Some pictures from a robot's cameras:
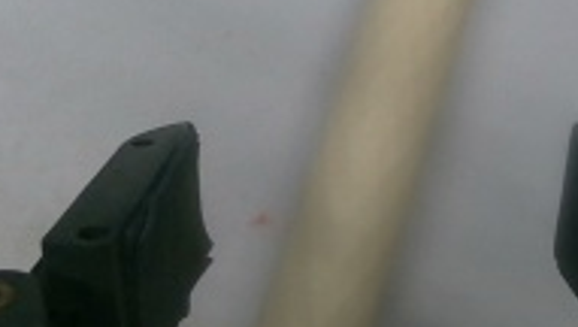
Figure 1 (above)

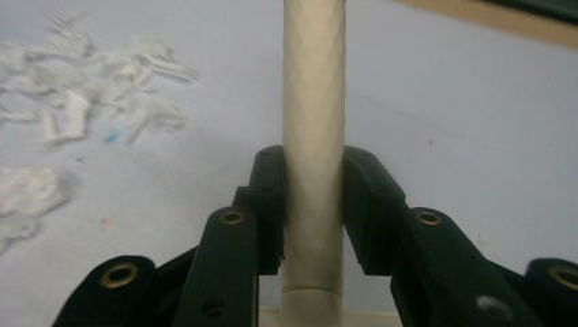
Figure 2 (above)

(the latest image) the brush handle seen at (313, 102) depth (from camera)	9.4 cm
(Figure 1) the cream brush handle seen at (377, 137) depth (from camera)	13.8 cm
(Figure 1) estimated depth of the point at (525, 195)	14.2 cm
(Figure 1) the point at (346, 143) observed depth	13.9 cm
